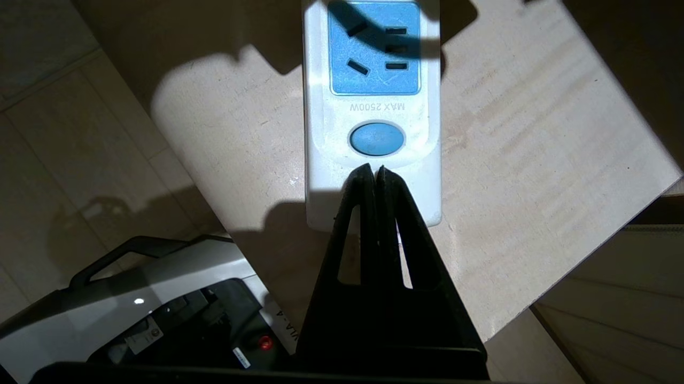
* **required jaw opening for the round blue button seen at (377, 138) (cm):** 1.3
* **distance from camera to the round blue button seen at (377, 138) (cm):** 13.2
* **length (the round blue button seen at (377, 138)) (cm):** 2.1
